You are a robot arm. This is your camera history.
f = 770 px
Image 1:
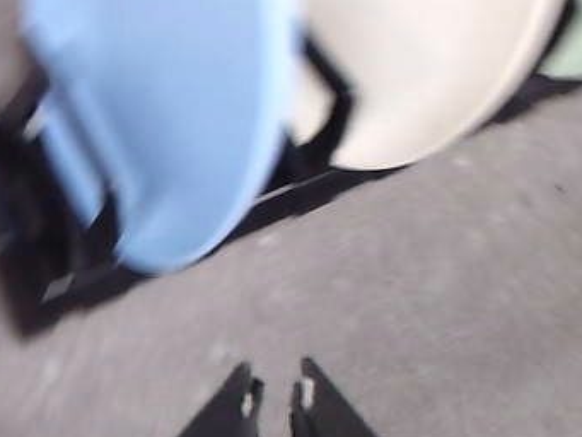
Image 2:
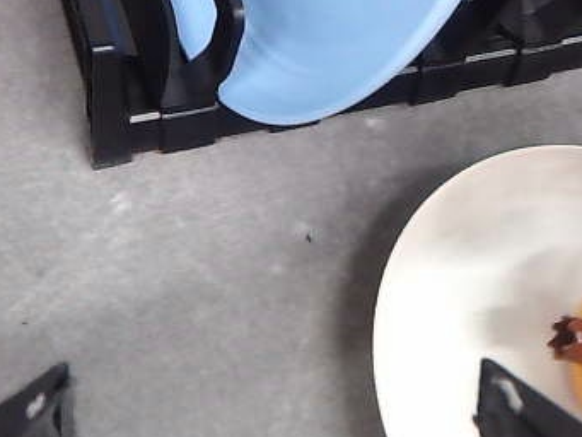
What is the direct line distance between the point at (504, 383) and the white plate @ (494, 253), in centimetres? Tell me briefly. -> I'd say 23 cm.
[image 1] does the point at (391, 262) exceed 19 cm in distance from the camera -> yes
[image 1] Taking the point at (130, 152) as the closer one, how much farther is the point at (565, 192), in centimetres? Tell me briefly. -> Close to 6 cm.
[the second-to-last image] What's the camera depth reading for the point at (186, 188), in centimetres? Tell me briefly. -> Around 36 cm.
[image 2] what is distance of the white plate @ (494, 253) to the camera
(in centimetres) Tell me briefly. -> Roughly 34 cm from the viewpoint.
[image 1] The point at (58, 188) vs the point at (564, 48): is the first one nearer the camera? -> yes
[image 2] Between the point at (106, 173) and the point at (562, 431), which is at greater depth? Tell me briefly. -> The point at (106, 173) is more distant.
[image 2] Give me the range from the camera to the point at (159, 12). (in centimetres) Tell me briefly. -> Estimated at 33 cm.
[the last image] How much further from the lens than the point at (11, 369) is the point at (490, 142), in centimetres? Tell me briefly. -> 9 cm more distance.
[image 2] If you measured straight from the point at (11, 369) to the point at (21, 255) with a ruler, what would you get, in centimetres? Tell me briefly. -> It's about 5 cm.
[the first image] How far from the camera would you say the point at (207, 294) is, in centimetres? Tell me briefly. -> The depth is 39 cm.
